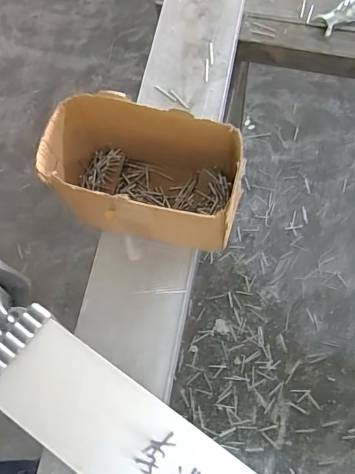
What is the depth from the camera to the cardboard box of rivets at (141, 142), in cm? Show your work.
Opposite edges: (38, 143), (239, 200)
True size across the view ≈ 29.5 cm
Size in the image = √((239 − 38)² + (200 − 143)²) = 209 px
Focal length ≈ 440 px
Depth = focal length × true size / size in the image = 440 × 29.5 / 209 = 62.1 cm
